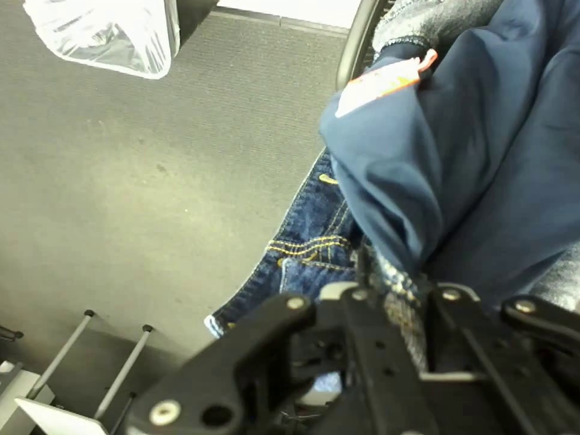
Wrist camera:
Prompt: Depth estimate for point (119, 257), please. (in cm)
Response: Around 279.7cm

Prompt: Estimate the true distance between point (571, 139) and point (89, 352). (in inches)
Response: Around 174.0in

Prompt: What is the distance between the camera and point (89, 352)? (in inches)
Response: Around 156.6in

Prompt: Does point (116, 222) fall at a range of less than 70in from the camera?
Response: No

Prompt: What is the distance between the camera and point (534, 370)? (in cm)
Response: Around 8.7cm

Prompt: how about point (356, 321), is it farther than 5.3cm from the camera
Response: Yes

